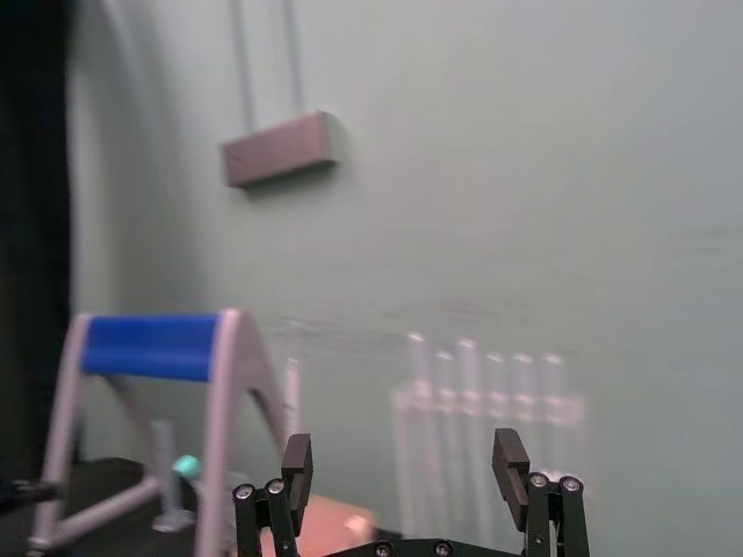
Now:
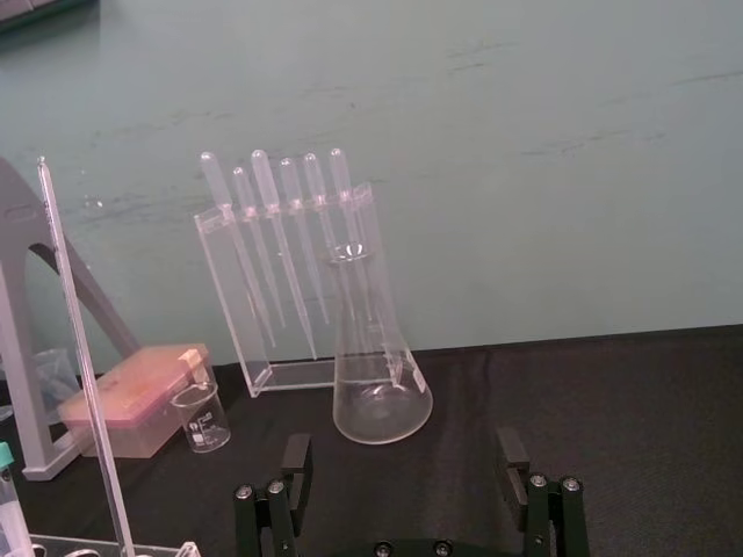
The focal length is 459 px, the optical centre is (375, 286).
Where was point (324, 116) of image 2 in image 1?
[522, 279]
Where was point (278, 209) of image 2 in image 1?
[479, 406]
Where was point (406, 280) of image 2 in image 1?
[591, 466]
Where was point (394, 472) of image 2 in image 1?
out of view
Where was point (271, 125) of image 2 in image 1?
[466, 280]
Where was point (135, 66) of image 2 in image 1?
[354, 213]
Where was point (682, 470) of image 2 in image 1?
out of view
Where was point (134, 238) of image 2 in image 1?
[318, 357]
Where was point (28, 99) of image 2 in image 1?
[266, 229]
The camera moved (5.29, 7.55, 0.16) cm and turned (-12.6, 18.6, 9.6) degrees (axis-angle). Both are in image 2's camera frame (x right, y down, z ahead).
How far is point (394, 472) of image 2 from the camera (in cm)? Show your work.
Match in image 1: out of view, so can't triangulate
Depth by eye ≈ 33.3 cm
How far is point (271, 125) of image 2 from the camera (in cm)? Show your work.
Match in image 1: (466, 280)
Lens distortion: small
Without the rotation = (466, 280) rotated by (12.6, -18.6, -9.6) degrees = (305, 174)
Parallax in y = 174 - 125 = 49 px
Pixels from centre = 174 - 286 = -112 px
Depth = (focal length * move down - pixels from centre * move ahead) / parallax = (459 * 7.55 - (-112) * 0.16) / 49 = (3465.45 - (-17.92)) / 49 = 3483.37 / 49 = 71.1 cm
